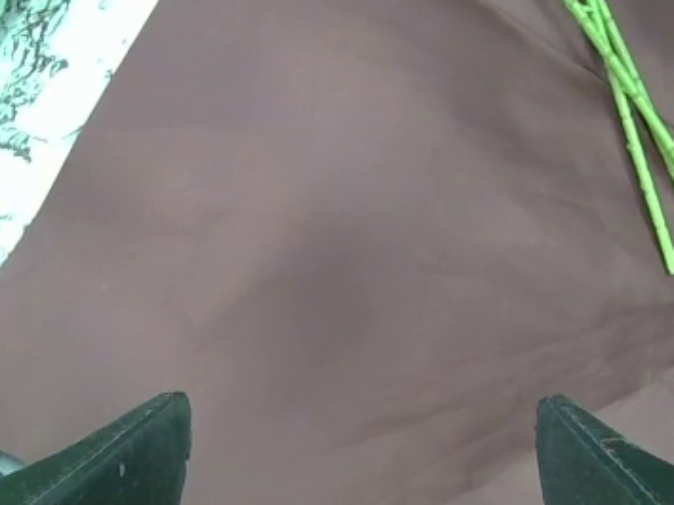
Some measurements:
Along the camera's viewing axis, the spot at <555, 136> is 34.6 centimetres out.
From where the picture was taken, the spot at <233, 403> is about 32.8 centimetres away.
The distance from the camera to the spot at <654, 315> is 34.7 centimetres.
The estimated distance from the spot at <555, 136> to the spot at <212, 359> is 18.6 centimetres.
